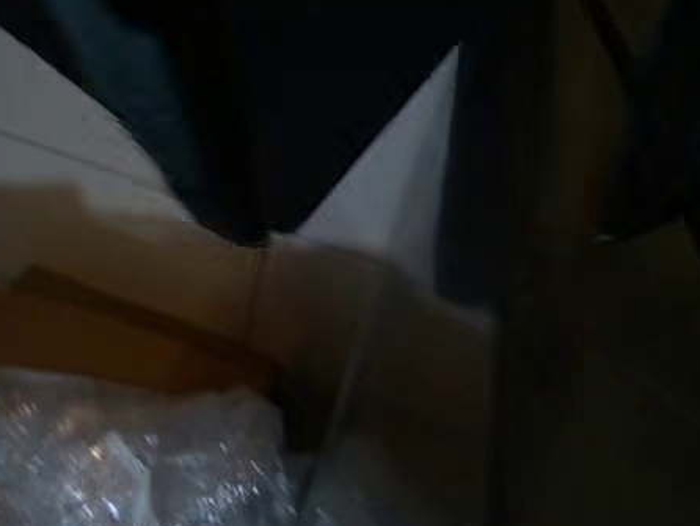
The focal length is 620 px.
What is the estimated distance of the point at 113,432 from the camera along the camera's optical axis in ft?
2.539

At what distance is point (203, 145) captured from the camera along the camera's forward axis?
0.080 metres

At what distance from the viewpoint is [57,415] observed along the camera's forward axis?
0.788 metres

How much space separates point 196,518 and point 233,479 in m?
0.063

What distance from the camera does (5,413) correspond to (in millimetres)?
783

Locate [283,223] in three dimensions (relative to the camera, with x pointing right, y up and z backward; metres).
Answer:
(-0.096, 0.056, -0.923)

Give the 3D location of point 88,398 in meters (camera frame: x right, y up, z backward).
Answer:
(-0.336, -0.175, -0.809)

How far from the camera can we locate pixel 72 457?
763 millimetres

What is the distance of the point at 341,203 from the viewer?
897 mm

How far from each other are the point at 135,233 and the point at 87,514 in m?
0.431

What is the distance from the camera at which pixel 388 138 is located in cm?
83.9

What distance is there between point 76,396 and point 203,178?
2.680ft

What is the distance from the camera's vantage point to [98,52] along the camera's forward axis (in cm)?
6.9

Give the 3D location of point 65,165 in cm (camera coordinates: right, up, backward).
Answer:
(-42.3, 14.3, -96.1)

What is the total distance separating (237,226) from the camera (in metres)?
0.101
